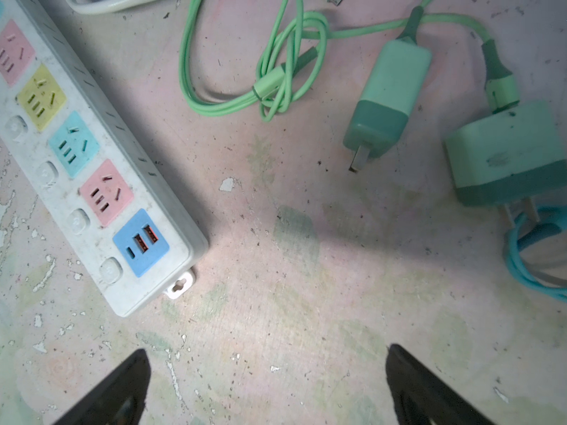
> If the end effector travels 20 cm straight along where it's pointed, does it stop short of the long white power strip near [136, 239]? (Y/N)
N
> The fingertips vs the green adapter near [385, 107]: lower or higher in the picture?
In the picture, the fingertips appear lower than the green adapter near [385, 107].
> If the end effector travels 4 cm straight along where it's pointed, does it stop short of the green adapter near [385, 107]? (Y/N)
Y
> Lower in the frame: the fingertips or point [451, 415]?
Point [451, 415] is lower in the frame.
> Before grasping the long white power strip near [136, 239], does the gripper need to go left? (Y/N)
Y
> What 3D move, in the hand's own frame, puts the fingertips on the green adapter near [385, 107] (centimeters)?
The hand-frame displacement from the fingertips to the green adapter near [385, 107] is 6.4 cm to the right, 8.2 cm up and 7.3 cm forward.
